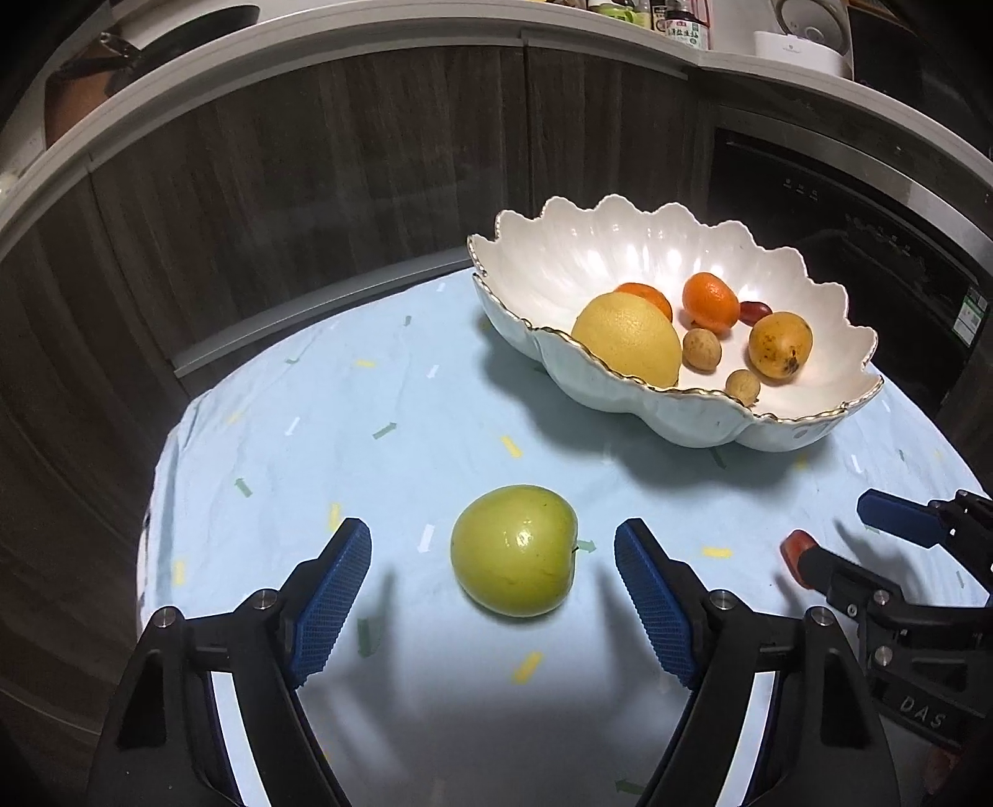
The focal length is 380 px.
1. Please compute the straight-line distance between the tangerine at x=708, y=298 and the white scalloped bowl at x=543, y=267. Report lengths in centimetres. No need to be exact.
Roughly 13 centimetres
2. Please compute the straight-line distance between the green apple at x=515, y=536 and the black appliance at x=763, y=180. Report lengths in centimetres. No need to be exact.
Roughly 75 centimetres
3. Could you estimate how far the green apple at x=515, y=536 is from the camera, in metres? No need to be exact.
Roughly 0.12 metres
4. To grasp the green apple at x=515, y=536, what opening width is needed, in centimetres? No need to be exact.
Roughly 4 centimetres
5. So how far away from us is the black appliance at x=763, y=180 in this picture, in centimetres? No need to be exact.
Roughly 45 centimetres
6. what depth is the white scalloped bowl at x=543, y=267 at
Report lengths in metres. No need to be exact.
Roughly 0.28 metres
